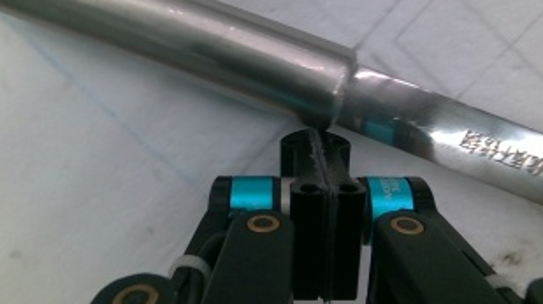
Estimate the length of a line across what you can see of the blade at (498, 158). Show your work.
Actual span ≈ 1.7 cm
Endpoints: (489, 183), (512, 124)
Apparent span = sqrt((512 - 489)^2 + (183 - 124)^2) = 63 px
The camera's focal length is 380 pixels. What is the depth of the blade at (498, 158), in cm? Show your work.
Depth = focal length * actual span / apparent span = 380 * 1.7 / 63 = 10.3 cm
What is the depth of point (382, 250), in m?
0.066
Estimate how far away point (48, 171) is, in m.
0.123
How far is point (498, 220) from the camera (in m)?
0.111
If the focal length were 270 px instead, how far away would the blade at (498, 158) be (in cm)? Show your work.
Depth = focal length * actual span / apparent span = 270 * 1.7 / 63 = 7.3 cm
